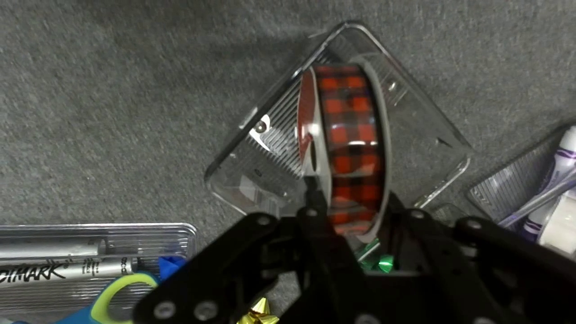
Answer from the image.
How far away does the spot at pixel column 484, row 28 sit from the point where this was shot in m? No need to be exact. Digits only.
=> 0.21
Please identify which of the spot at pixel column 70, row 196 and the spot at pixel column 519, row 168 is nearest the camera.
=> spot at pixel column 70, row 196
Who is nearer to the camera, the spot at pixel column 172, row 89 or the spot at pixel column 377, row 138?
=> spot at pixel column 377, row 138
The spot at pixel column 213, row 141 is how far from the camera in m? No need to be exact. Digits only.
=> 0.22
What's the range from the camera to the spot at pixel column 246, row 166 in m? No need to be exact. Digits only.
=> 0.23
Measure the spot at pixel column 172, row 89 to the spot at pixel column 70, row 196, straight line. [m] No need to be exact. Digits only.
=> 0.11
